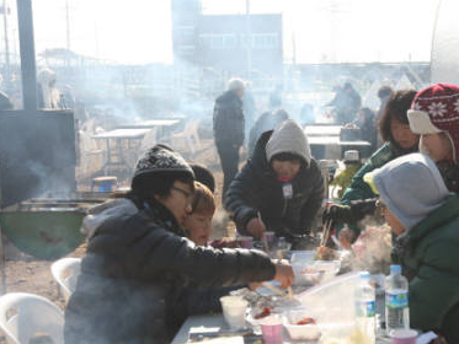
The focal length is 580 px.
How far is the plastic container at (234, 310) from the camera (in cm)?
266.2
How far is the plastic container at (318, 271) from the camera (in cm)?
345.3
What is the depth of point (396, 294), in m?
2.498
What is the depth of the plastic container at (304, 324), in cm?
243.9
